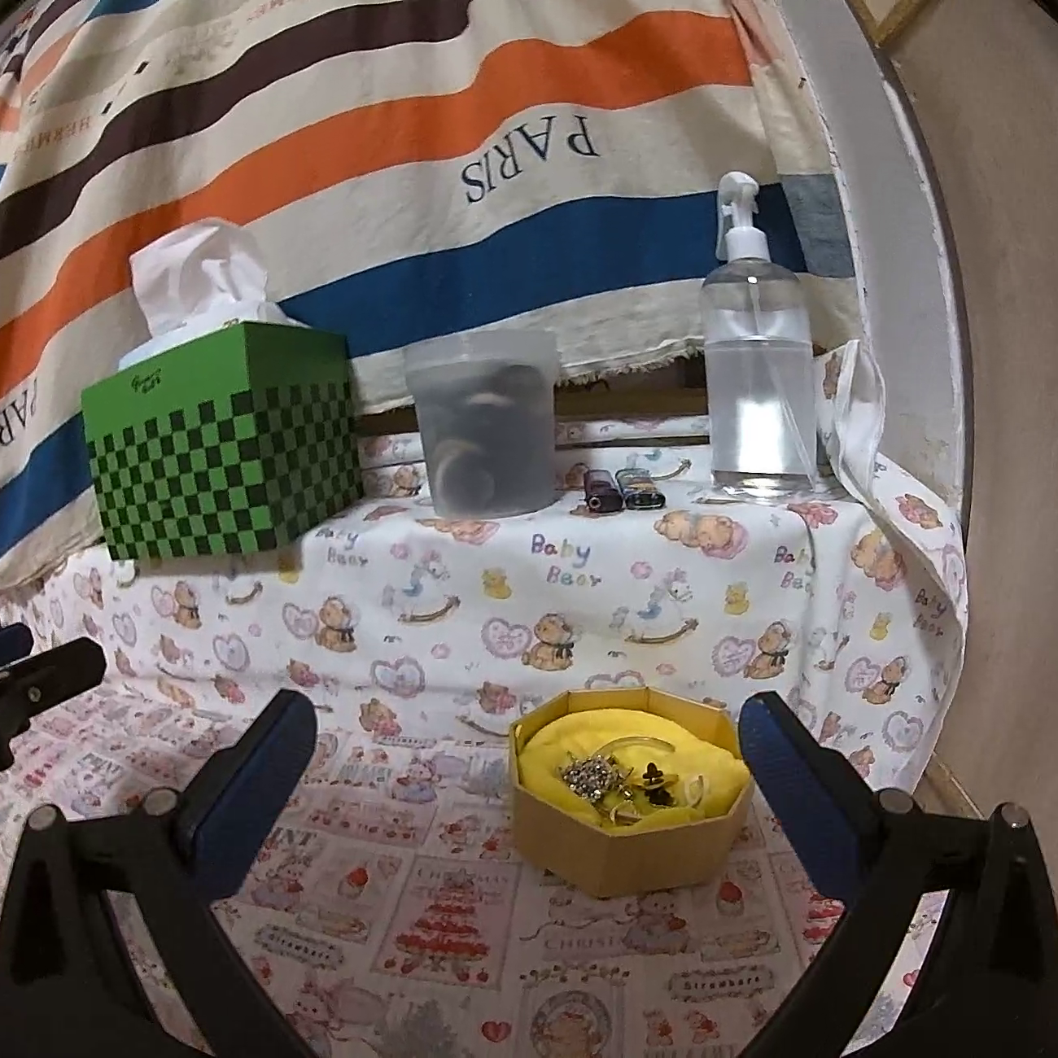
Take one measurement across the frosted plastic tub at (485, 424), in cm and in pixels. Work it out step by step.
Physical size ≈ 7.8 cm
Edge pixels: (419, 432), (554, 416)
Size in the image = sqrt((554 - 419)^2 + (432 - 416)^2) = 136 px
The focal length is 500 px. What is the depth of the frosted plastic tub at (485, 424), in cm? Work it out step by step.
Distance from the camera = focal length * physical size / size in the image = 500 * 7.8 / 136 = 28.7 cm
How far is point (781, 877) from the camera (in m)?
0.17
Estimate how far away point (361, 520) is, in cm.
29.4
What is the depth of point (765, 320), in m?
0.25
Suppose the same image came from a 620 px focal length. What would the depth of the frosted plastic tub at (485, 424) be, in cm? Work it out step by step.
Distance from the camera = focal length * physical size / size in the image = 620 * 7.8 / 136 = 35.6 cm
